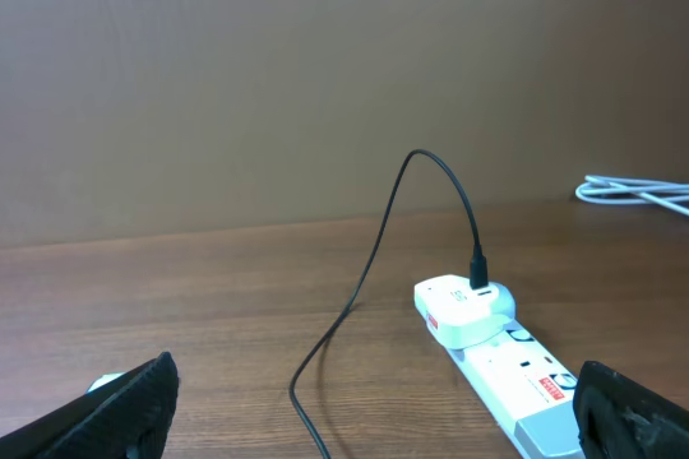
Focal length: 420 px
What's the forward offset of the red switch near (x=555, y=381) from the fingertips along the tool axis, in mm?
Roughly 147 mm
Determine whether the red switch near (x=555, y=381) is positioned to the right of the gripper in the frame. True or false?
True
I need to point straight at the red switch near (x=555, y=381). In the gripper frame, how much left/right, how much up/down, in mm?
Right: 125 mm; down: 146 mm
